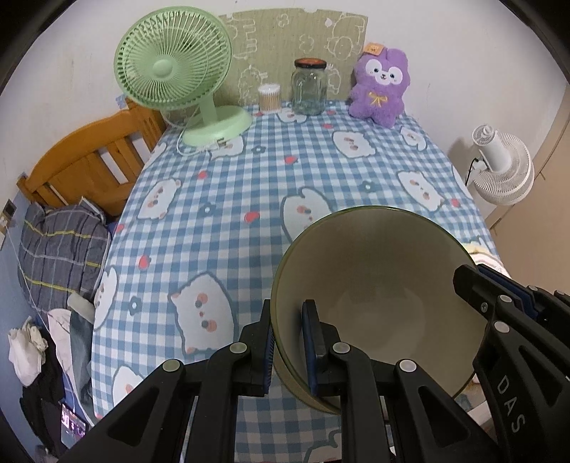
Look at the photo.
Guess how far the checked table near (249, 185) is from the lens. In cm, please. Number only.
34.3

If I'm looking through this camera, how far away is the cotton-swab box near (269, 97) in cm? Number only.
41.5

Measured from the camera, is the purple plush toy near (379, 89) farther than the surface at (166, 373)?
Yes.

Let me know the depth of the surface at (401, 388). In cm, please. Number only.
5.5

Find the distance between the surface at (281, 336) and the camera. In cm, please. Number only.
9.2

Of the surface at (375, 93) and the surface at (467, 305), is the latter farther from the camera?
No.

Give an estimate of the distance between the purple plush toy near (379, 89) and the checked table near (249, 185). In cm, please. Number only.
37.6

